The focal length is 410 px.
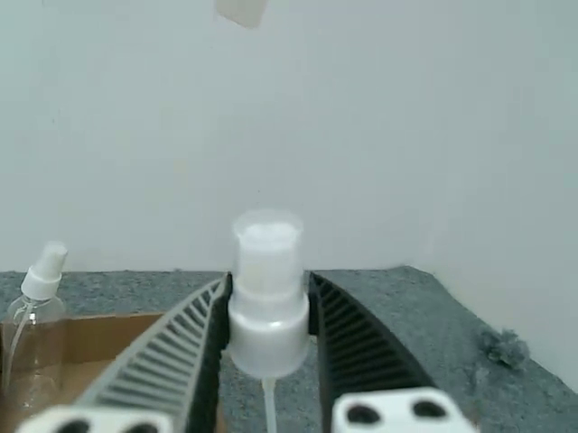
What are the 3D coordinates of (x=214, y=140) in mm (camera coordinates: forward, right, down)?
(527, -96, -105)

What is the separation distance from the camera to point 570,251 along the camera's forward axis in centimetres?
59.6

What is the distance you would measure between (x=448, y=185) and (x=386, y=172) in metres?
0.152

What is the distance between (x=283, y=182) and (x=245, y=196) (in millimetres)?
60

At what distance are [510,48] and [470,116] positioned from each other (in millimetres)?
114

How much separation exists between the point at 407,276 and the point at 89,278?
51.0cm

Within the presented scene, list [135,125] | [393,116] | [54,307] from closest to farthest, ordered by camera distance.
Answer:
[54,307] → [135,125] → [393,116]

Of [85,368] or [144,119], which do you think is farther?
[144,119]

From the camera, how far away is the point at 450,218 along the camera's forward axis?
2.545 feet

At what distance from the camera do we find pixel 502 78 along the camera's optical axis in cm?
66.0

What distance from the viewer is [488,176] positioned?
716mm

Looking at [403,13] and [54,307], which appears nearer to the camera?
[54,307]

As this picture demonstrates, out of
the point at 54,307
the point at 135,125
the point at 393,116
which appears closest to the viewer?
the point at 54,307

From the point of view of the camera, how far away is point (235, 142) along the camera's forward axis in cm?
54.0

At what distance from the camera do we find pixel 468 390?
0.519 metres

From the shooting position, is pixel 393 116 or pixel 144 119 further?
pixel 393 116

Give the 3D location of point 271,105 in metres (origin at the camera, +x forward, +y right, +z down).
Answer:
(0.534, -0.023, -0.152)

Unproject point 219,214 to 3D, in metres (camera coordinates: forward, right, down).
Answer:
(0.590, -0.100, -0.011)

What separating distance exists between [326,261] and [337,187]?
14.5cm

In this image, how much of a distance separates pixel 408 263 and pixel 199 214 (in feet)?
1.483

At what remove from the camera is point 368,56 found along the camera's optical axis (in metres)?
0.553

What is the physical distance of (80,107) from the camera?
0.448 m

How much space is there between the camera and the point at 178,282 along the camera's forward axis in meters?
0.534
